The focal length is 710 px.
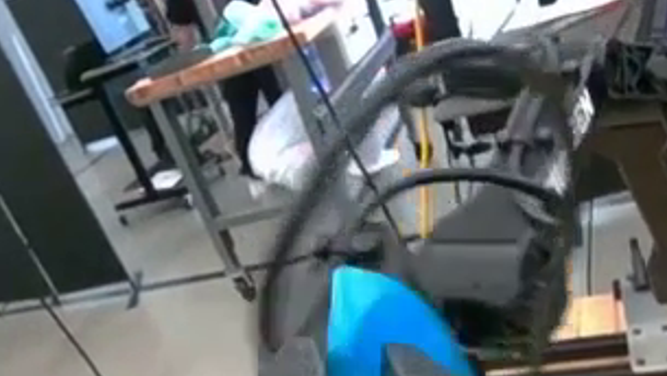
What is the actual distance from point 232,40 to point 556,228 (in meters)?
2.629

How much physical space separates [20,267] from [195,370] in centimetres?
145.3

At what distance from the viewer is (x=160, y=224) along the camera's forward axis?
441.2 centimetres

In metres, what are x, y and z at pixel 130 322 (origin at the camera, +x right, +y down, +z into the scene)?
(-0.973, 0.643, 3.297)

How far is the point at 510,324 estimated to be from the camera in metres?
0.337

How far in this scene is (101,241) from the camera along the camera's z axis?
3.497 metres

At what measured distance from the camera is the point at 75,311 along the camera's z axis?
3637 millimetres

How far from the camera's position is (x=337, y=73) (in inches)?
121.82

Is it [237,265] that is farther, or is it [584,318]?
[237,265]

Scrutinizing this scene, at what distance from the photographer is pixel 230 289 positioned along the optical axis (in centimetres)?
323.7

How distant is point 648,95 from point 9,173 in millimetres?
3397

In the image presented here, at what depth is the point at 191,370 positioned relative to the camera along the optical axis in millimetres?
2696

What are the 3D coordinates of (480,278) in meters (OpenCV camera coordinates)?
(0.072, 0.045, 0.350)

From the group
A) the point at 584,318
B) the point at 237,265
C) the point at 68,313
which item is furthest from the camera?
the point at 68,313

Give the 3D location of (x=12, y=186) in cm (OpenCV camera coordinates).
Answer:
(-157.9, -0.4, 340.9)

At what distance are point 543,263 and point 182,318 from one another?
295.5 centimetres

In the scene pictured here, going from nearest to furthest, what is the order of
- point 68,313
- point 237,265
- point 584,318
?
point 584,318 → point 237,265 → point 68,313

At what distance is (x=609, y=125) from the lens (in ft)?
1.699

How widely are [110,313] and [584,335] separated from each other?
3015mm

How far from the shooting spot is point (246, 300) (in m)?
3.068

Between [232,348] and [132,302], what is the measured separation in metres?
0.983
